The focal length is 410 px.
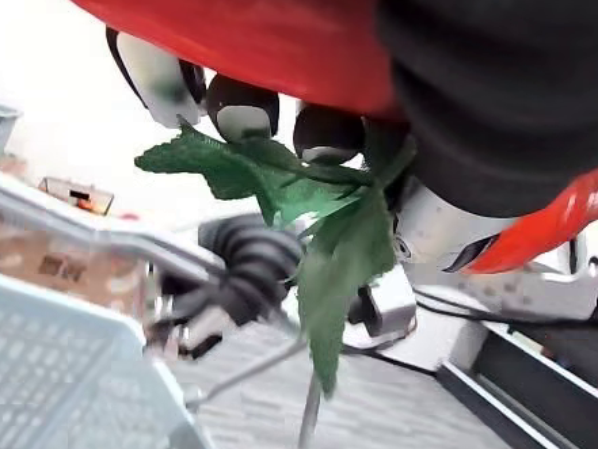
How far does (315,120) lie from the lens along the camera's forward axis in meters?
0.107

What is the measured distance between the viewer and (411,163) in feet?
0.307

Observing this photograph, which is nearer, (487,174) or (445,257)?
(487,174)

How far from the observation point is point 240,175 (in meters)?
0.124

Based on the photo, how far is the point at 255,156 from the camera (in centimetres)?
11.9

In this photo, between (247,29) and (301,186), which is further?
(301,186)

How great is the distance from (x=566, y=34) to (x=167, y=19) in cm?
6.7

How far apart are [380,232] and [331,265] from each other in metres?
0.019

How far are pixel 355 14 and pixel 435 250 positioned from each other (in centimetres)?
6.5

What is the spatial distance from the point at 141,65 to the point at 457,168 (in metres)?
0.080

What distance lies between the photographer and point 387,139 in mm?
101

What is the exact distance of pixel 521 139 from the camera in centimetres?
6.4

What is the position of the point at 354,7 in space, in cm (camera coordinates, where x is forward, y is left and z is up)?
(7.1, -1.0, 3.9)

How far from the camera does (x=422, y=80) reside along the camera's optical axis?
0.222 ft

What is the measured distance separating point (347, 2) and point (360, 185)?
0.047 metres

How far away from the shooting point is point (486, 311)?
28.4 cm

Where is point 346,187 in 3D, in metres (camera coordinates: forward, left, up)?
(0.110, -0.013, 0.010)

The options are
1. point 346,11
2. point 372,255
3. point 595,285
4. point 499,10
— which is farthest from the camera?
point 595,285

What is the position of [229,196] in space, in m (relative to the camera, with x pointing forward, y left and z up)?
(0.134, 0.023, 0.009)

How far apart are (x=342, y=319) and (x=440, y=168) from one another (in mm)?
47

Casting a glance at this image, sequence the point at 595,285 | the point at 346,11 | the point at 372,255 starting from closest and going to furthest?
the point at 346,11 < the point at 372,255 < the point at 595,285

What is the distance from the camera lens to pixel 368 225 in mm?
101
